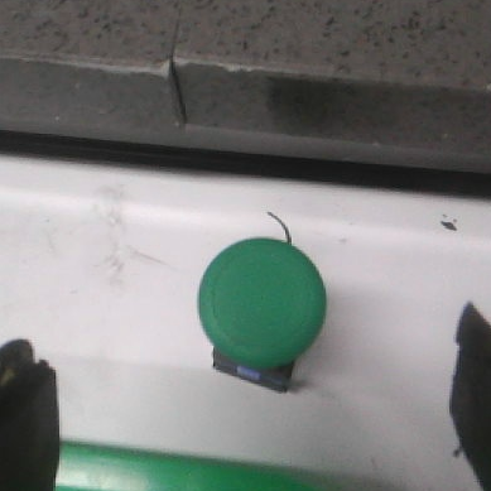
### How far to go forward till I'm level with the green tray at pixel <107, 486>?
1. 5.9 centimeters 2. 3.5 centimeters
1

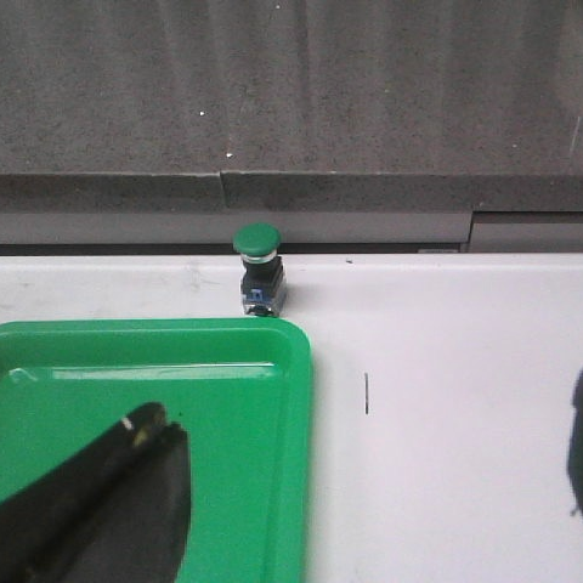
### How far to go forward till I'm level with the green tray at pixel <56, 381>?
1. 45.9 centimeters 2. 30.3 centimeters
2

